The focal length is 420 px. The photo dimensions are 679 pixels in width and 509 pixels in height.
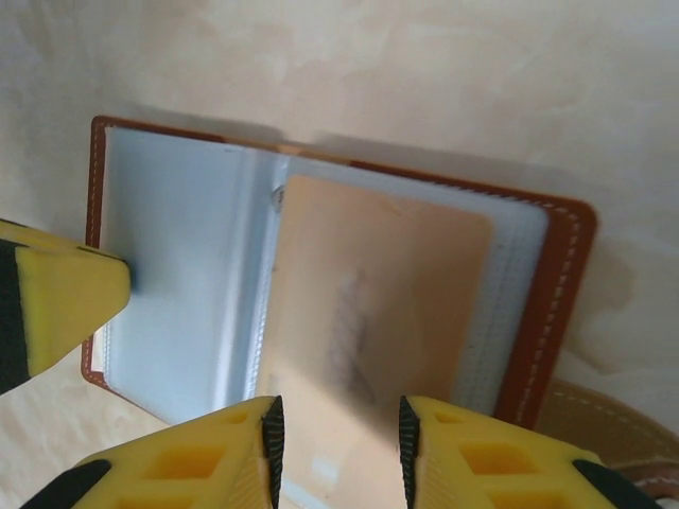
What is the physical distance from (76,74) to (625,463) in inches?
8.42

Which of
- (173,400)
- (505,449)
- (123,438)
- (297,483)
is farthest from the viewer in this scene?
(123,438)

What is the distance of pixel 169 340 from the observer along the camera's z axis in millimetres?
138

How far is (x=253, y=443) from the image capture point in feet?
0.239

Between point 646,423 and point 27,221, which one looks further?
point 27,221

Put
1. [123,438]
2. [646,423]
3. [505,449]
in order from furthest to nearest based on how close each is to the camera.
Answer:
[123,438] > [646,423] > [505,449]

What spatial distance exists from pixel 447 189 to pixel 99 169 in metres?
0.133

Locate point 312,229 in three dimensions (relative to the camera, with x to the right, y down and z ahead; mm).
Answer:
(-7, -8, 108)

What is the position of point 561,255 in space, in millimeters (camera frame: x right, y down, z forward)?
(48, -1, 90)

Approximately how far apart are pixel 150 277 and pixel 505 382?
11.4 centimetres

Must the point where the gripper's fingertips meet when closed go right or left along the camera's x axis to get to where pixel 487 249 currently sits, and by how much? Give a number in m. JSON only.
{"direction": "right", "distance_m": 0.031}

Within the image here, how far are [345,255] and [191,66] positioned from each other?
85mm

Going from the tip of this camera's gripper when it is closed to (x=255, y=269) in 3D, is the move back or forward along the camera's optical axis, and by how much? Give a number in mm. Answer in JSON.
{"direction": "forward", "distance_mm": 27}

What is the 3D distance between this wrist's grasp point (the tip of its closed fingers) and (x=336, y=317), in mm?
24

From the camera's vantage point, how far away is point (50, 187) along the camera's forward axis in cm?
17.5

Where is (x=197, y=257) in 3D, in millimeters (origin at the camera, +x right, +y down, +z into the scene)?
(-44, -1, 129)

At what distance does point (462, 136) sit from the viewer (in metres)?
0.101

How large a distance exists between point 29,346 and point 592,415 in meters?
0.140

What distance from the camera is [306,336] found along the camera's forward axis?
11.1cm

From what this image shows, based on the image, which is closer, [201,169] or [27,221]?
[201,169]

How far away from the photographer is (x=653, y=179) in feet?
0.280

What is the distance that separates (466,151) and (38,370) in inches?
4.91

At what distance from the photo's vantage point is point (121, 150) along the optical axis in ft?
0.475

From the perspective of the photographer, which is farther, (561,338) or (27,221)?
(27,221)

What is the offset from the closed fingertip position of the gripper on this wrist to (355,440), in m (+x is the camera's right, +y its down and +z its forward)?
(0.004, 0.011, 0.014)

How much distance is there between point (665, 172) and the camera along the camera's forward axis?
0.276ft

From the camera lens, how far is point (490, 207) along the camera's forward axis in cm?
8.9
